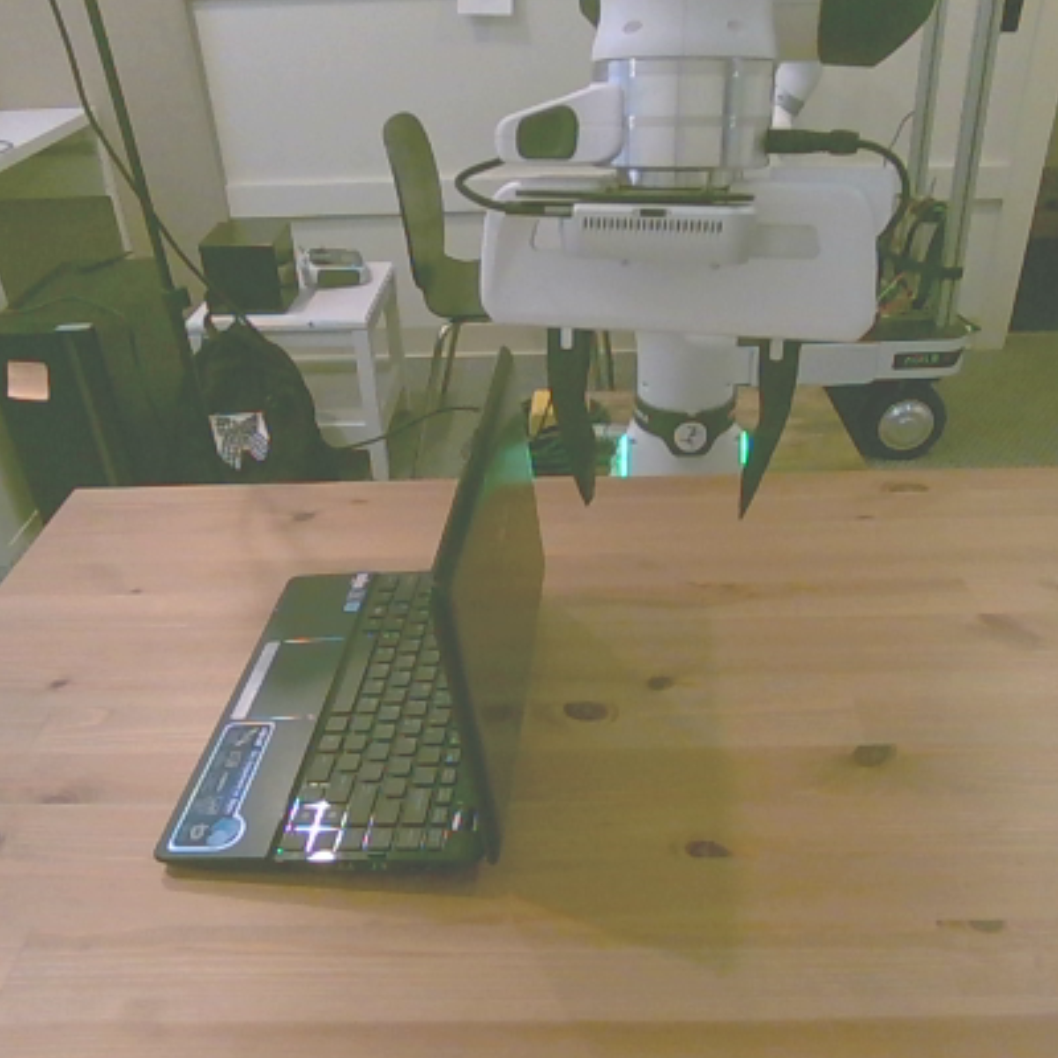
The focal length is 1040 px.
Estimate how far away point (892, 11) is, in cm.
51.1
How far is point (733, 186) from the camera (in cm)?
49.0
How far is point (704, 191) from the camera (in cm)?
48.8
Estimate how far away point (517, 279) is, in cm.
53.6
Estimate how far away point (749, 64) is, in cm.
45.9
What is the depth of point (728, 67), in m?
0.455
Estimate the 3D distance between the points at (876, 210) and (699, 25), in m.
0.116
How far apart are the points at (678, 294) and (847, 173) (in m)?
0.095
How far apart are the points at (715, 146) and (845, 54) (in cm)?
13.2
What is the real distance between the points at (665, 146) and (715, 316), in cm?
8.6
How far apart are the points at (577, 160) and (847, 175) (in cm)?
12.5
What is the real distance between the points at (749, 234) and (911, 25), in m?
0.146
